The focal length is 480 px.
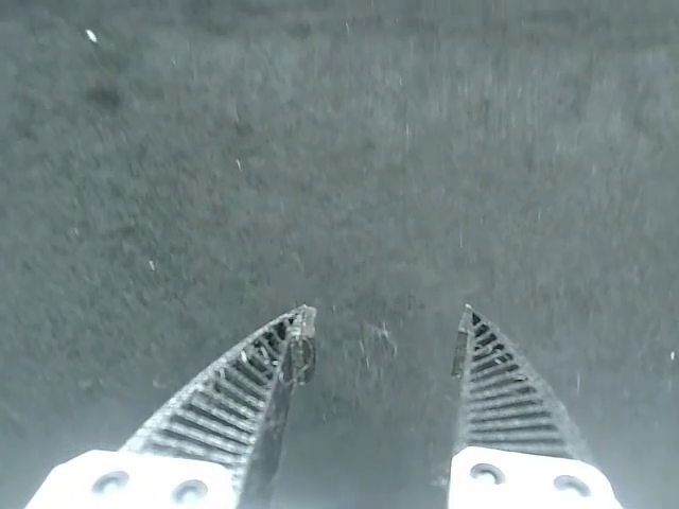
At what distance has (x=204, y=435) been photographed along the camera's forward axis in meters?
0.089

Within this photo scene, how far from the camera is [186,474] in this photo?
0.248ft

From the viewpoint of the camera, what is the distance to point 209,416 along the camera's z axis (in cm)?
9.3

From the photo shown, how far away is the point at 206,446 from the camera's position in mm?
87
